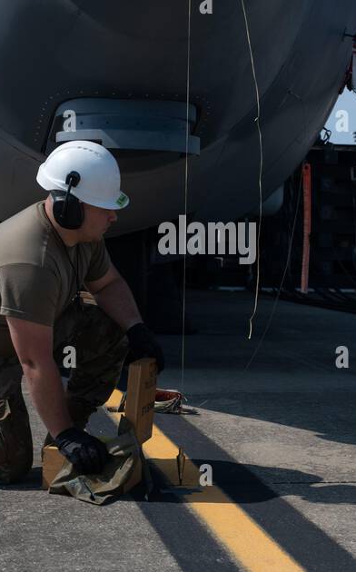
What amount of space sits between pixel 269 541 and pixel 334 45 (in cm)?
362

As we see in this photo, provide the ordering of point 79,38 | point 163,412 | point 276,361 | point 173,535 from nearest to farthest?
1. point 173,535
2. point 79,38
3. point 163,412
4. point 276,361

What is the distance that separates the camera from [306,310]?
510 inches

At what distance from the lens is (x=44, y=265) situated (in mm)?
4445

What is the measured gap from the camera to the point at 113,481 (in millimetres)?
4358

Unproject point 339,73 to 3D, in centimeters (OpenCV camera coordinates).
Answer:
(99, -130, 682)

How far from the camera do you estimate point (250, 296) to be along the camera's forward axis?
1419cm

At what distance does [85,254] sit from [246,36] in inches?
54.5

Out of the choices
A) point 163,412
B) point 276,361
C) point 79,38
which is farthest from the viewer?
point 276,361

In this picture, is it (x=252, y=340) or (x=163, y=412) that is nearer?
(x=163, y=412)

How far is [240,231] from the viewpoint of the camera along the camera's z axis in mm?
7943

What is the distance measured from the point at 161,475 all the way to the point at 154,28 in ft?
6.49

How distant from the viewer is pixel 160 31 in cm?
505

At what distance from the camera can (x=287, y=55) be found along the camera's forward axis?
5.91m

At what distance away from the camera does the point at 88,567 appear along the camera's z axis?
3566mm

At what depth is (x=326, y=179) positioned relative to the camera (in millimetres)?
12597

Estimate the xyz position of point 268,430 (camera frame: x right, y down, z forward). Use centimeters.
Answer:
(46, 74, 570)

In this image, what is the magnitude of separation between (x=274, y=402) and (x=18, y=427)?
220 cm

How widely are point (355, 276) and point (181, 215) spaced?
26.0 ft

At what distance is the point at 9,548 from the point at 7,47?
2510 millimetres

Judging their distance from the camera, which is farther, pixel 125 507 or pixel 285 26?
pixel 285 26

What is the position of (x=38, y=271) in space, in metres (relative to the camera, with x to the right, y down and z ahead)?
(-0.55, -0.06, 4.41)
